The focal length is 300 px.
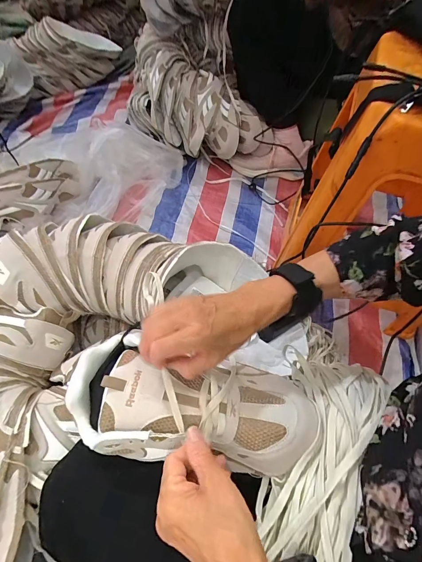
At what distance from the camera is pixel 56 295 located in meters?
0.464

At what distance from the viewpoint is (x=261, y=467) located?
1.027 ft

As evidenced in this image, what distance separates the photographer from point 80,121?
100.7 centimetres

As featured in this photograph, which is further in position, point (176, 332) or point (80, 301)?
point (80, 301)

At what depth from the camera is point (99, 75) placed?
1.052m

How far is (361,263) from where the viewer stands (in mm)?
311

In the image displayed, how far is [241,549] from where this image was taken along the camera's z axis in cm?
20.7

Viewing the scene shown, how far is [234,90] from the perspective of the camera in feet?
2.829

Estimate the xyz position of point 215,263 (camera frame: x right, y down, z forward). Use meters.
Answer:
(0.007, -0.031, 0.513)

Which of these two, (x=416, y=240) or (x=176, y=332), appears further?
(x=416, y=240)

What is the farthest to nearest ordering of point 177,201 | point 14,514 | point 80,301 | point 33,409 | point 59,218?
point 177,201 > point 59,218 > point 80,301 > point 33,409 > point 14,514

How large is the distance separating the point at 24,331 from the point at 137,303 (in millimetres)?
160

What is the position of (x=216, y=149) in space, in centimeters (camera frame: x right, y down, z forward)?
(1.8, -39.4, 90.4)

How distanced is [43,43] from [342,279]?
1.193 metres

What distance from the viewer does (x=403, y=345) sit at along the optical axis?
0.710 metres

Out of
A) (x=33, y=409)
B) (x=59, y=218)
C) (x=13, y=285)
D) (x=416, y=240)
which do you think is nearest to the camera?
(x=416, y=240)

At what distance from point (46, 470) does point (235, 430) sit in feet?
0.822

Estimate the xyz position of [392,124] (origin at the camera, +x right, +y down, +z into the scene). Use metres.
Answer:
(0.239, -0.207, 0.397)

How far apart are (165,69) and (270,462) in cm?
92.7

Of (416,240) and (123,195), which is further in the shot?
(123,195)

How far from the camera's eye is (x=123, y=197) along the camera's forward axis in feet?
2.825

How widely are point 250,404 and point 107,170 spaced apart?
73.8 cm

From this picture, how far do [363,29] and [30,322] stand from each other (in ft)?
2.502
